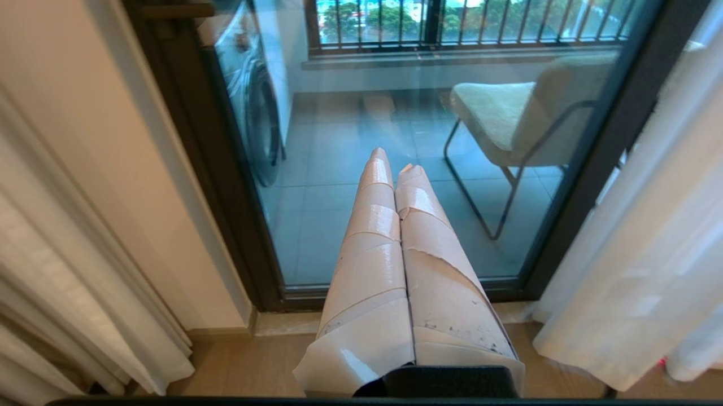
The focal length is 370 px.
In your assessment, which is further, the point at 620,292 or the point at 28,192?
the point at 620,292

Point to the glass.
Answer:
[349,157]

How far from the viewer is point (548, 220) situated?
1089 millimetres

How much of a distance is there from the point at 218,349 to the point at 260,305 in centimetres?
20.9

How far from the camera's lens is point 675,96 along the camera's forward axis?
66.8 cm

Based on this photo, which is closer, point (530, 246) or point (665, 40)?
point (665, 40)

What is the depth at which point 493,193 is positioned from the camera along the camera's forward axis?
3.411ft

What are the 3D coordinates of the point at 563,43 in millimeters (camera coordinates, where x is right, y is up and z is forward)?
(411, 338, 731)

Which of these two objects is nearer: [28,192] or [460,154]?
[28,192]

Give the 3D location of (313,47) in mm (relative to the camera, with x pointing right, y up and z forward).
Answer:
(-98, 327, 730)

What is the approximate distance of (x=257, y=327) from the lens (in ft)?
4.432

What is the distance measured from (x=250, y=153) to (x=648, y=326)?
3.645 ft

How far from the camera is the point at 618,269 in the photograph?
0.865m

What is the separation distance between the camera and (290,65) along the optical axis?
2.470ft

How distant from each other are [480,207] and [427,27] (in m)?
0.562

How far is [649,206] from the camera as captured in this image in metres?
0.758

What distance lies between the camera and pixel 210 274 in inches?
41.12

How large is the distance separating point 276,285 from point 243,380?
0.334 meters
